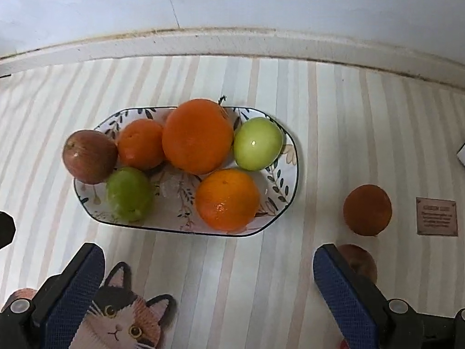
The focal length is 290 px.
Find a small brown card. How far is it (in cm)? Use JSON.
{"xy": [436, 218], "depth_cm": 27.2}
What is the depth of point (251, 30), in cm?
37.6
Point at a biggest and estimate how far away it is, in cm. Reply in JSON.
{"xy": [197, 136], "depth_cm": 28.1}
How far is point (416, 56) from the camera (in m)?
0.324
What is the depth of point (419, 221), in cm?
27.6
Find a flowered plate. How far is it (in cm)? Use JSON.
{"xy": [279, 196], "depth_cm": 30.1}
